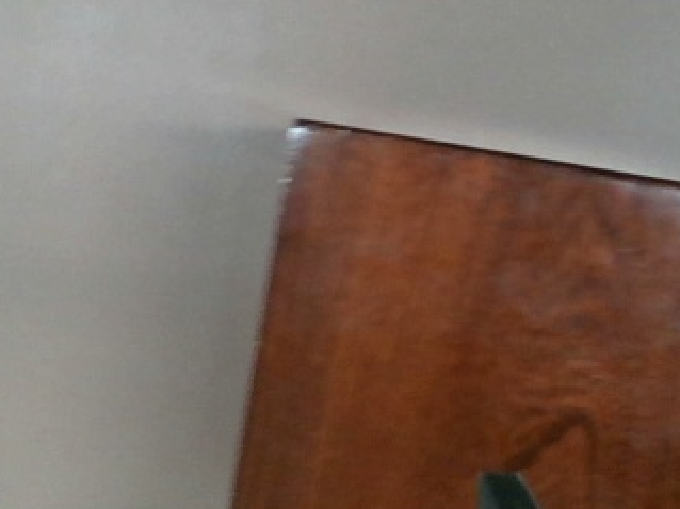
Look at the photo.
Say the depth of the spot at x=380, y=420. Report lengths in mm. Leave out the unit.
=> 410
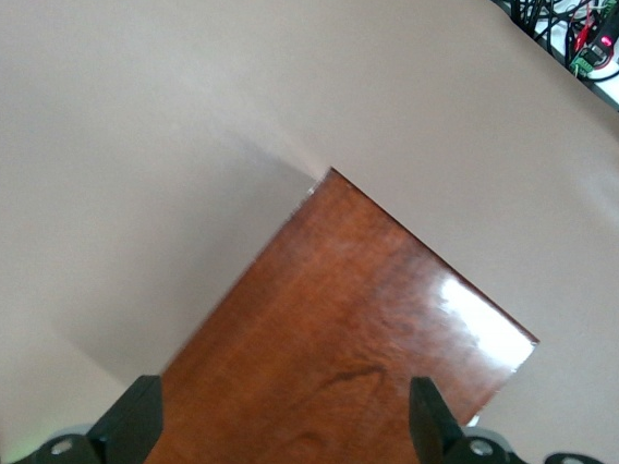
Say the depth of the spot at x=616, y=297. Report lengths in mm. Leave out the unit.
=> 603
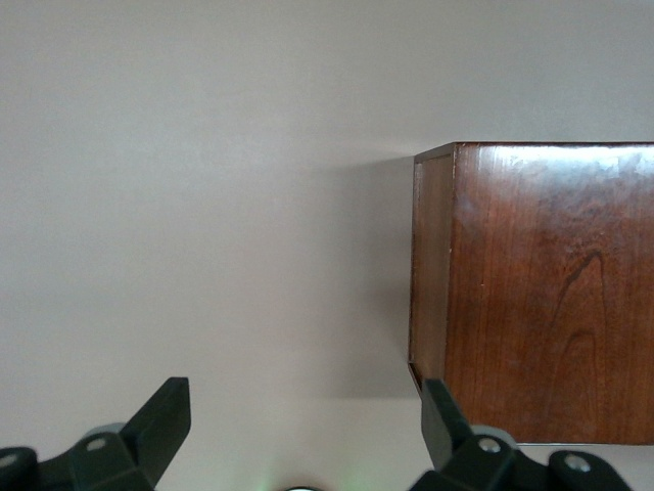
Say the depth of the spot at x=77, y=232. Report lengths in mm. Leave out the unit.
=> 639
